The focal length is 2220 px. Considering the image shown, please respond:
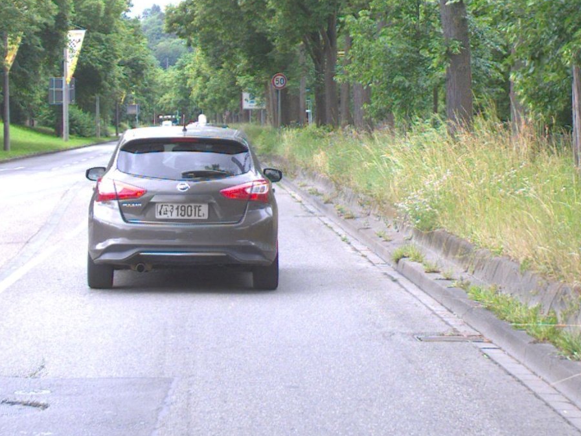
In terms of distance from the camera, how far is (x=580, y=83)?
2694cm

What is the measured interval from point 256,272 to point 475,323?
3215 mm

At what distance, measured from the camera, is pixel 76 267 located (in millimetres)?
23616

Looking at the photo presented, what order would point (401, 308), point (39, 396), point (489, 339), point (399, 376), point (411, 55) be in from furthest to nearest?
point (411, 55) > point (401, 308) > point (489, 339) > point (399, 376) > point (39, 396)

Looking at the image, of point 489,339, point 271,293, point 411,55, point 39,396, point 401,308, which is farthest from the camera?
point 411,55

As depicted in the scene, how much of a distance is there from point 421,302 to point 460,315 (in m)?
1.31

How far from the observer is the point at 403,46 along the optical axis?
47.8 metres

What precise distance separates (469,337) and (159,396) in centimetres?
422

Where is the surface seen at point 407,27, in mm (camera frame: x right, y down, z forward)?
(2947, -4791, 56120)

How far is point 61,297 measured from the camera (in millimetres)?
19760

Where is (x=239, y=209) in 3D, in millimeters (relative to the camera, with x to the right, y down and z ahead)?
(-450, -76, 19515)

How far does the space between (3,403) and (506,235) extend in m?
9.04

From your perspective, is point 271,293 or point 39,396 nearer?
point 39,396

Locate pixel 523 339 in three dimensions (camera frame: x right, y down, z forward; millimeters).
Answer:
(1589, 825, 15231)

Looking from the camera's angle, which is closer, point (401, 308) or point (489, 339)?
point (489, 339)

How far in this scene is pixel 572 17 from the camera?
993 inches

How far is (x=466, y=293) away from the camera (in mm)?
18926

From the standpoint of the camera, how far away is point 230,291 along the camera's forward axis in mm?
20701

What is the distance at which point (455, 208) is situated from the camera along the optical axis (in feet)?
81.5

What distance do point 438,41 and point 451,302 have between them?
29626 mm

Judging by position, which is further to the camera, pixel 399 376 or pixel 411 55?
pixel 411 55

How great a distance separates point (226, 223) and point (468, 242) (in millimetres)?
4266

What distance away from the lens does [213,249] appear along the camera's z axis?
63.4 feet
